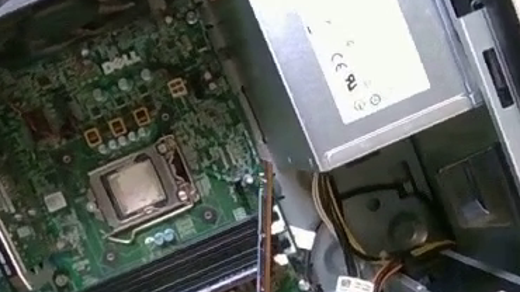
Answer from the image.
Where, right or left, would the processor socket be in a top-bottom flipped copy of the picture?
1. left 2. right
1. left
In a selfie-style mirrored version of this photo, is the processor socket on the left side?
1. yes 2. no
2. no
